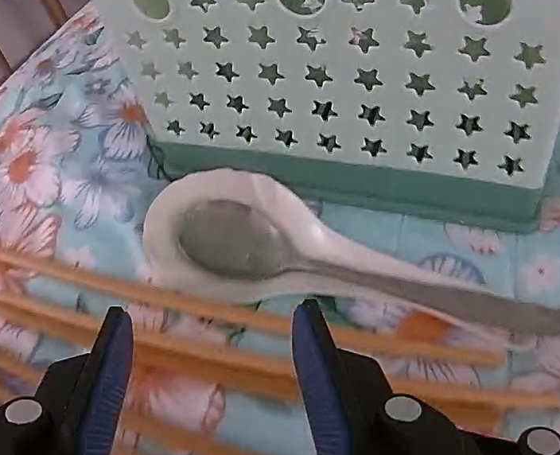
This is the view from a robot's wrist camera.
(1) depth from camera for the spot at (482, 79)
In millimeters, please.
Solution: 153
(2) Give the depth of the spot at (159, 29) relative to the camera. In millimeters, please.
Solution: 182
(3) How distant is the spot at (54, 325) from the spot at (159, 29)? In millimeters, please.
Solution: 137
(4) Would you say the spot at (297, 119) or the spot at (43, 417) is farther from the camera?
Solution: spot at (297, 119)
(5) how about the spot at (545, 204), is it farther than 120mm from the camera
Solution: Yes.
